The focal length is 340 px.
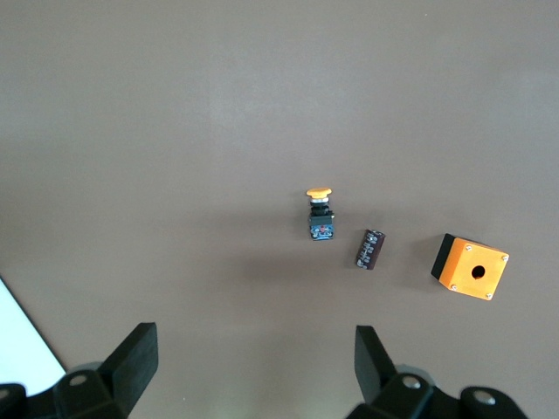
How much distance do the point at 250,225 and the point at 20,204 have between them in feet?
1.25

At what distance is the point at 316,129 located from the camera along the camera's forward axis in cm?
52.9

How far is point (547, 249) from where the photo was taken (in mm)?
564

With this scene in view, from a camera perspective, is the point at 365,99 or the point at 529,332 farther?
the point at 529,332

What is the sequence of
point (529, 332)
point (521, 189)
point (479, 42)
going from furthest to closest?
point (529, 332) > point (521, 189) > point (479, 42)

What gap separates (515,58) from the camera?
20.04 inches

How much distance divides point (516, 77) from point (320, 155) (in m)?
0.32

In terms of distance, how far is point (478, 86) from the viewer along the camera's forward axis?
517mm

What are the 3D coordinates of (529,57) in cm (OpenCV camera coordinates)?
(37.7, -23.4, 50.9)

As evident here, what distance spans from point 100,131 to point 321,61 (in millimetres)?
362

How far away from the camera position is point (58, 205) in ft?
1.82

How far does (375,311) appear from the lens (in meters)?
0.59

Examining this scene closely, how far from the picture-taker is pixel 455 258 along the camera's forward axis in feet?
1.69

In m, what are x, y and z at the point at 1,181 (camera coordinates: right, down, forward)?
(-0.458, -0.049, 0.546)

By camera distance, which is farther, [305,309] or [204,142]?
[305,309]

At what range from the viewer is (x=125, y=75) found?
51.6 cm

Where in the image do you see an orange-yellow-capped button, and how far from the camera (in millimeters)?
[320,214], 528 millimeters

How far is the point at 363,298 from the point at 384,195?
0.594 ft
